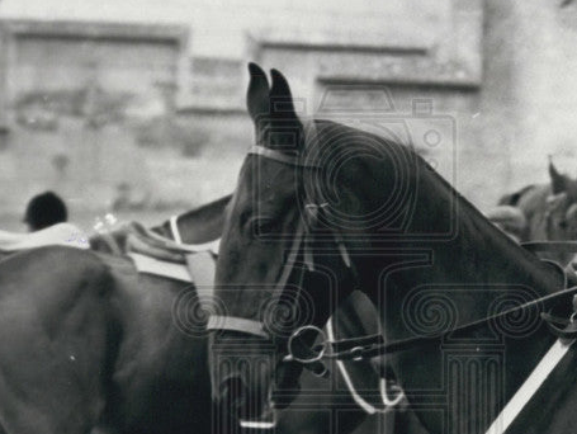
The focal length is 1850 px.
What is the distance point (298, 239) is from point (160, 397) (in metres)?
3.60

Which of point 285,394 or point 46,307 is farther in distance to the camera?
point 46,307

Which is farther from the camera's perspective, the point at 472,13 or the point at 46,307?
the point at 472,13

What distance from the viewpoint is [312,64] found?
14.5 metres

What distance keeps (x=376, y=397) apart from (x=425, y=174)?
12.1 ft

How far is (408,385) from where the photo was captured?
17.6 ft

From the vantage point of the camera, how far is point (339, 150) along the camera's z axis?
5420mm

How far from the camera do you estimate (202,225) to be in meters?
9.36

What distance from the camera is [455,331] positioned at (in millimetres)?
5319

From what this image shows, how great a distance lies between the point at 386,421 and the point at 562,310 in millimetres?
3716

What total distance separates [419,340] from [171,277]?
388 cm

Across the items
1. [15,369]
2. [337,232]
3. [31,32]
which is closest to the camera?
[337,232]

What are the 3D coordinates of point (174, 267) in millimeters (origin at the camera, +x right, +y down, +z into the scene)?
(-561, 247, 9129)

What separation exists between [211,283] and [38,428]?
1.06 m

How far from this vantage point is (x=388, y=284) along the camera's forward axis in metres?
5.36

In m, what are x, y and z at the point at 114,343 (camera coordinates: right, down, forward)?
(-0.83, 0.61, 8.88)

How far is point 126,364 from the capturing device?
350 inches

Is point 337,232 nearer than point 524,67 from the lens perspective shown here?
Yes

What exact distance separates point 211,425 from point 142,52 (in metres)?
6.02

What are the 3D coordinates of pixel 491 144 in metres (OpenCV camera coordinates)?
(1.65, -0.59, 15.04)

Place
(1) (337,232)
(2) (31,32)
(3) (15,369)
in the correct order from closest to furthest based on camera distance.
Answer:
(1) (337,232) → (3) (15,369) → (2) (31,32)

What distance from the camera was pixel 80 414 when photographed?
28.6 ft

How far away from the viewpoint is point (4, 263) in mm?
8941
